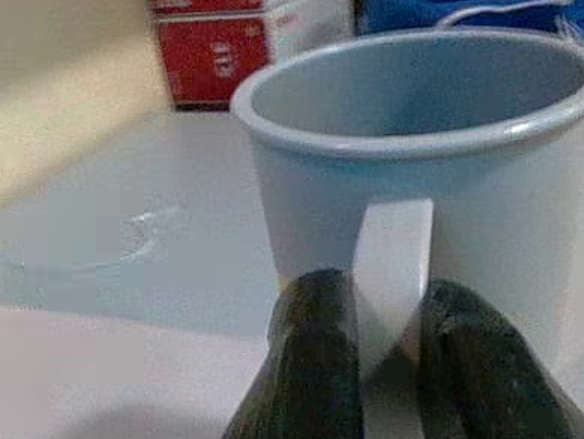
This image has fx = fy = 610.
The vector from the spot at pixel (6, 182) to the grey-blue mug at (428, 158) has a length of 55.4cm.
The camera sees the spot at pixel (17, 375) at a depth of 32.4cm.
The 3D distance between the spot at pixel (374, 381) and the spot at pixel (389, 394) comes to 0.3cm.
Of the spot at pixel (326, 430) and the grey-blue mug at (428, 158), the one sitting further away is the grey-blue mug at (428, 158).
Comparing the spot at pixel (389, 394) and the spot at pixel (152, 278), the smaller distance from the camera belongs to the spot at pixel (389, 394).
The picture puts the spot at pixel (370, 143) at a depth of 10.1cm.
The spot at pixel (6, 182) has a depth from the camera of 57.6cm.
